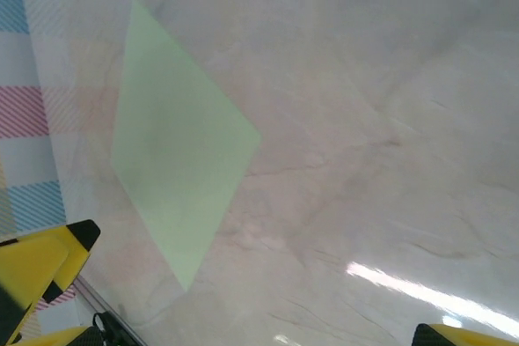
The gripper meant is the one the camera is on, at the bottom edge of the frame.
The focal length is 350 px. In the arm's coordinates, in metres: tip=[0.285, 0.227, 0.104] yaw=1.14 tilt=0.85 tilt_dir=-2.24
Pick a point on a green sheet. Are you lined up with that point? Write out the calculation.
Green sheet: at (184, 144)
Where the gripper would land, going straight down: (414, 249)
Offset right in the picture ≈ -0.189 m
Offset up in the picture ≈ 0.037 m
Picture right, in the arm's axes = (cos(yaw), sin(yaw)) = (cos(1.14), sin(1.14)) = (0.418, 0.909)
Picture up, in the arm's axes = (-sin(yaw), cos(yaw)) = (-0.909, 0.418)
Move = offset right · picture right + offset up · picture up = -0.189 · (0.418, 0.909) + 0.037 · (-0.909, 0.418) = (-0.113, -0.156) m
Target = tip + move = (0.285, 0.227) + (-0.113, -0.156) = (0.172, 0.071) m
Distance to move = √((-0.113)² + (-0.156)²) = 0.193 m
Lined up (within 0.02 m)? 0.193 ≥ 0.02, so no
